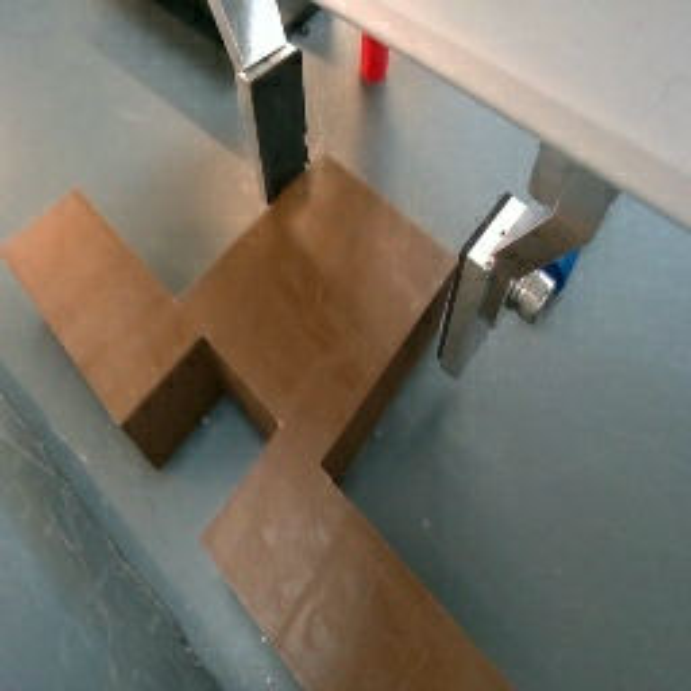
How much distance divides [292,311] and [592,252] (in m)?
0.136

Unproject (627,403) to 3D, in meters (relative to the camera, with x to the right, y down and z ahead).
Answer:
(0.107, 0.016, 0.154)

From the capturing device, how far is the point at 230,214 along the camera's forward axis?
18.9cm

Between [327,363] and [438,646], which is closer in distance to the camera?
[438,646]

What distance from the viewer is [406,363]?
143 millimetres

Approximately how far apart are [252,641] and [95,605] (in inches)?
1.74

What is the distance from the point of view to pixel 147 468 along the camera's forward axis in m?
0.144

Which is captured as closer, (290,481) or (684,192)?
(684,192)

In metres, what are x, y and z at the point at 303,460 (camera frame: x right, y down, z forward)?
(-0.009, 0.023, 0.113)

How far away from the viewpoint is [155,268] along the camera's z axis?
17.7 centimetres

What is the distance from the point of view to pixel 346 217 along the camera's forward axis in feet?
0.482

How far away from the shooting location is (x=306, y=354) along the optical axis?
125mm

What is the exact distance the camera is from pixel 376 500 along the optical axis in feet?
0.459

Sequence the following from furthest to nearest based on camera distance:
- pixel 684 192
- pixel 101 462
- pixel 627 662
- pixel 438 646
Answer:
1. pixel 101 462
2. pixel 627 662
3. pixel 438 646
4. pixel 684 192

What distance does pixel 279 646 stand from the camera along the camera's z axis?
95mm

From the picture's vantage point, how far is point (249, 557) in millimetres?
103

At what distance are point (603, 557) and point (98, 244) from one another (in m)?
0.183

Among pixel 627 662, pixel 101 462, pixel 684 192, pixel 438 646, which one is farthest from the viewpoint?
pixel 101 462

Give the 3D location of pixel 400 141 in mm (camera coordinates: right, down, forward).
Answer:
(31, -75, 208)

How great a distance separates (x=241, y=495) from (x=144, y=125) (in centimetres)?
16.9

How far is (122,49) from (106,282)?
0.515 ft

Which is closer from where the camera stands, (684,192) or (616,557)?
(684,192)

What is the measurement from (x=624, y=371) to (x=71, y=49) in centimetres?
30.3
